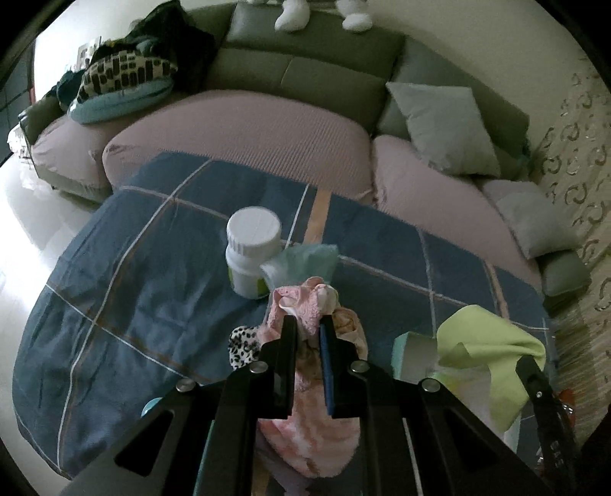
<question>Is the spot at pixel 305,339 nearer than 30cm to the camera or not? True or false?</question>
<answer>true</answer>
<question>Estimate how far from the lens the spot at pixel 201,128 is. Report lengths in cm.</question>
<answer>48.5cm</answer>
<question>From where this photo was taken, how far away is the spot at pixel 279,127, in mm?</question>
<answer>550mm</answer>
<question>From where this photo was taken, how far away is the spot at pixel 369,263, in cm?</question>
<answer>34.0cm</answer>
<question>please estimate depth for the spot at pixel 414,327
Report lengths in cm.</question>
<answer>29.4cm</answer>
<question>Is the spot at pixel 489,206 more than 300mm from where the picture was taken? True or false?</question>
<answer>true</answer>
